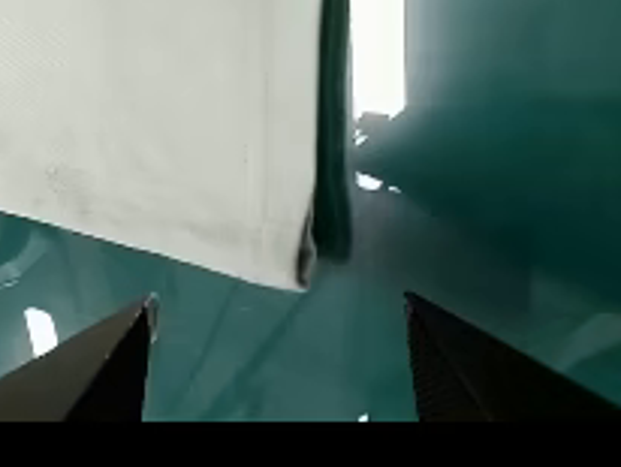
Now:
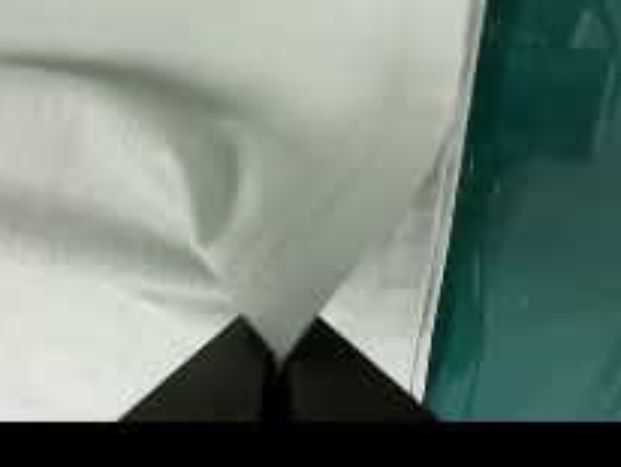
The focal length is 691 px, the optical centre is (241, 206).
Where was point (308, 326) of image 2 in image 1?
on the gripper
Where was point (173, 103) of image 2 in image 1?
out of view
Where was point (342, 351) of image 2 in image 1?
on the gripper
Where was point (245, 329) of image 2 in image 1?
on the gripper
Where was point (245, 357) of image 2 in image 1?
on the gripper
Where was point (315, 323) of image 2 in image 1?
on the gripper
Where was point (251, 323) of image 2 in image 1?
on the gripper
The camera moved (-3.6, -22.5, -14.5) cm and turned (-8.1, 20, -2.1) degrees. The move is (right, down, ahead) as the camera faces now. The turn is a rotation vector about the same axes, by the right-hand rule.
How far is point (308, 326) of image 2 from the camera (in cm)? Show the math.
Same point in image 1: it moves with the camera, so can't triangulate
Depth ≈ 14.7 cm
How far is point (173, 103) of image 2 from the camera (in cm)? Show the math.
Same point in image 1: out of view, so can't triangulate
Depth ≈ 19.6 cm
